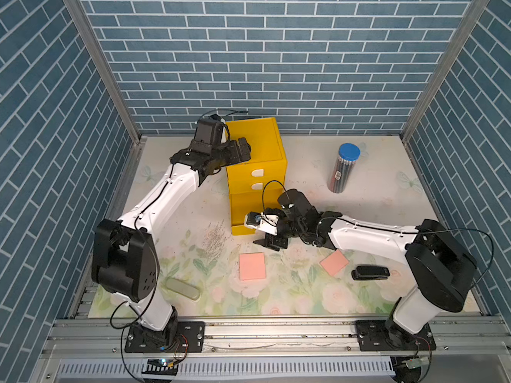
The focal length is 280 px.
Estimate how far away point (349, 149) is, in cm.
92.7
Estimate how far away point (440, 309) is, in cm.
48.8
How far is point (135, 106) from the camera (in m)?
1.149
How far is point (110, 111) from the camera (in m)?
1.083
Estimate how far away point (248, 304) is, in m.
0.808
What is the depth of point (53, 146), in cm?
76.3
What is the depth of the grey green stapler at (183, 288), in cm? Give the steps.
Actual size: about 11.0 cm
Edge pixels: (166, 282), (200, 295)
Size in the image = sqrt((200 - 166)^2 + (295 - 282)^2) = 36 px
Depth = focal length * actual size / size in the image = 280 * 11.0 / 36 = 85.6 cm
